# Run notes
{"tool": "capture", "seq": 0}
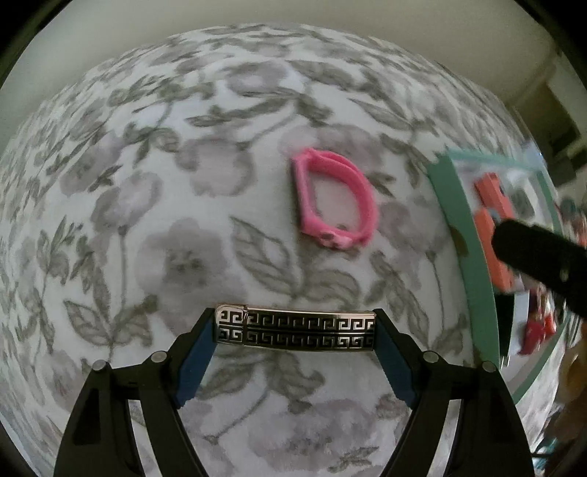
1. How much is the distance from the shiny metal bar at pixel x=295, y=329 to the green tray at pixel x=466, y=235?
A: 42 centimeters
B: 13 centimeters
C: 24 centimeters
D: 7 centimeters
B
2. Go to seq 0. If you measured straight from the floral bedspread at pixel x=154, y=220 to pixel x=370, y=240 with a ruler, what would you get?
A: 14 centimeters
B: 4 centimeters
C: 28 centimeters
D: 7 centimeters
A
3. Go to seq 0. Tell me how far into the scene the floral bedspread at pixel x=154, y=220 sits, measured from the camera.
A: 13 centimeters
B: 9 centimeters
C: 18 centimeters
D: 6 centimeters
A
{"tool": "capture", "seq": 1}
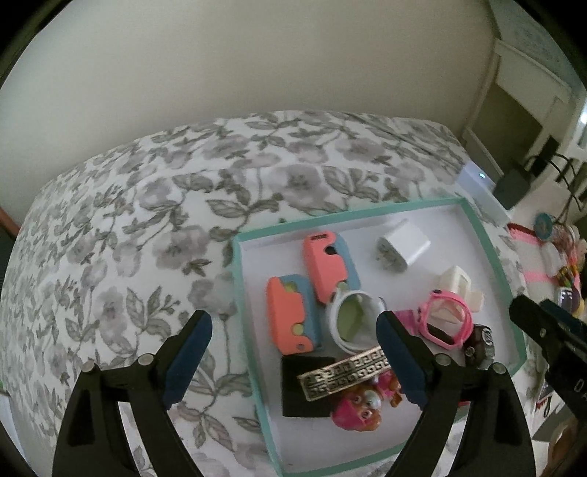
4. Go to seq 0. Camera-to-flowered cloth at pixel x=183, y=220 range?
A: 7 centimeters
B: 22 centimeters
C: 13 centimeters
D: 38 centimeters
C
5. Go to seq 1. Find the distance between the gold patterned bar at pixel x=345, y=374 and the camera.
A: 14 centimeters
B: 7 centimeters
A
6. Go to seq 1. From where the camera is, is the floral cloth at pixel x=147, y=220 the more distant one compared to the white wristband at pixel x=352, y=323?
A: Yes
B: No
A
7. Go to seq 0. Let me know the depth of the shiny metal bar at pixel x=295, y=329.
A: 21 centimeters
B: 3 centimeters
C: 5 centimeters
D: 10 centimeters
D
